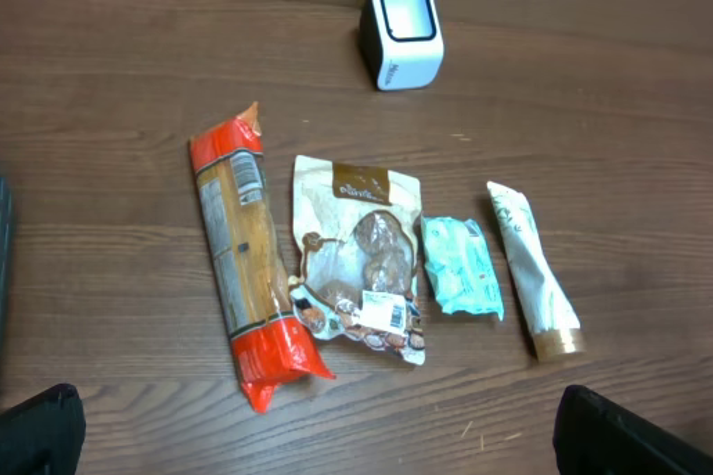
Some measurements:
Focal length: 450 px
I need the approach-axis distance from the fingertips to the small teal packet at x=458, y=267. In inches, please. Around 14.2 inches to go.
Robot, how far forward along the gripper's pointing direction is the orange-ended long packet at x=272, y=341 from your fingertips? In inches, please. Something like 9.6 inches.
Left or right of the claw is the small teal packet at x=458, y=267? Going by the photo, right.
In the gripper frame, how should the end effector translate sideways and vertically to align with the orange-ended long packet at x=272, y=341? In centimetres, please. You'd move 3.4 centimetres left and 16.9 centimetres down.
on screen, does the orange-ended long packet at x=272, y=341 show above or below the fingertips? The orange-ended long packet at x=272, y=341 appears above the fingertips in the image.
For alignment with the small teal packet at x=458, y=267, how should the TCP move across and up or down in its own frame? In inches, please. It's 6.3 inches right and 6.3 inches down in the gripper's frame.
